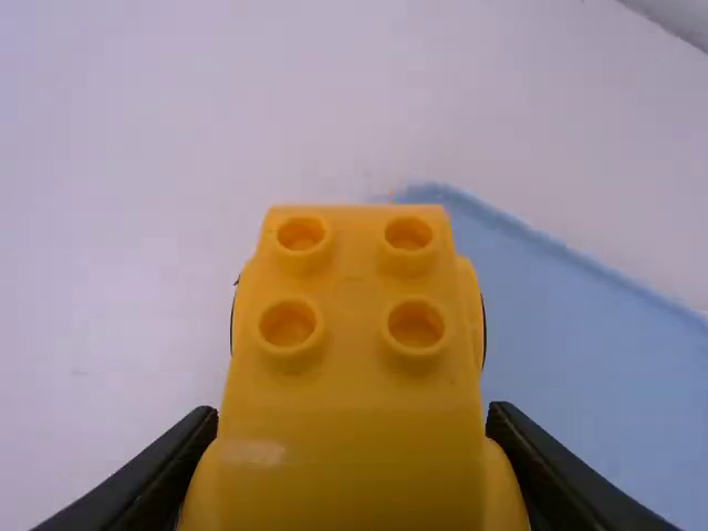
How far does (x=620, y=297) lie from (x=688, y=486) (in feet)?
0.375

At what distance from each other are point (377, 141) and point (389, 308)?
0.190m

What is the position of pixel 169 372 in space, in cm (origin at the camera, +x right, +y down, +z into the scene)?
(-8.7, 4.8, 20.4)

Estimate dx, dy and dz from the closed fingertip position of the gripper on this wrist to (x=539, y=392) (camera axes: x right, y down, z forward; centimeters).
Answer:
(10.1, 3.2, 14.3)

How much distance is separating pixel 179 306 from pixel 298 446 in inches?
6.50

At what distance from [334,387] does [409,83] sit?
230 mm

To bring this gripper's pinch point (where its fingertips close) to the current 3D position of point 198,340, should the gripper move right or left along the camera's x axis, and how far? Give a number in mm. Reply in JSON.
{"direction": "left", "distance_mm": 76}

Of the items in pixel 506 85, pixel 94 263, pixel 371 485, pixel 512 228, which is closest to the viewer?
pixel 371 485

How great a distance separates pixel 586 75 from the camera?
0.284 metres

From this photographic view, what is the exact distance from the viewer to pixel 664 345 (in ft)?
0.853

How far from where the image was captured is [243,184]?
0.224m

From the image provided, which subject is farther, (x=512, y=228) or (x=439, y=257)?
(x=512, y=228)

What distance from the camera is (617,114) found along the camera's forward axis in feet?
0.933

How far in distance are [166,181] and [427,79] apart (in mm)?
160

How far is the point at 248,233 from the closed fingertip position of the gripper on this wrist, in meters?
0.148

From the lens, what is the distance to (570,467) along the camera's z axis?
0.064 m

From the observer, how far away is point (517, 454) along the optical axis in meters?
0.071

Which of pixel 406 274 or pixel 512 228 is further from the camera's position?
pixel 512 228

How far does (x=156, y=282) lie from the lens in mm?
208

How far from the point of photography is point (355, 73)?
9.76 inches

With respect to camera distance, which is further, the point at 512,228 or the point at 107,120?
the point at 512,228

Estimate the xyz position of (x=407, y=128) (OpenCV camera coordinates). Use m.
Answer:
(0.030, -0.082, 0.249)

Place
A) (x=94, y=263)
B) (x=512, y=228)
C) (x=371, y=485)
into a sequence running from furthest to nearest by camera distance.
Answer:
1. (x=512, y=228)
2. (x=94, y=263)
3. (x=371, y=485)

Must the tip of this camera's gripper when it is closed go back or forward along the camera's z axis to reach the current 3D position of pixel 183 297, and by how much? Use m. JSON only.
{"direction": "forward", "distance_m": 0.115}

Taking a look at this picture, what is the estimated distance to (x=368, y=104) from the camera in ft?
0.809

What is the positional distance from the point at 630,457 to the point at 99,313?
11.50 inches

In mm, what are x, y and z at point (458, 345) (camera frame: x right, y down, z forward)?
(17, 12, 70)
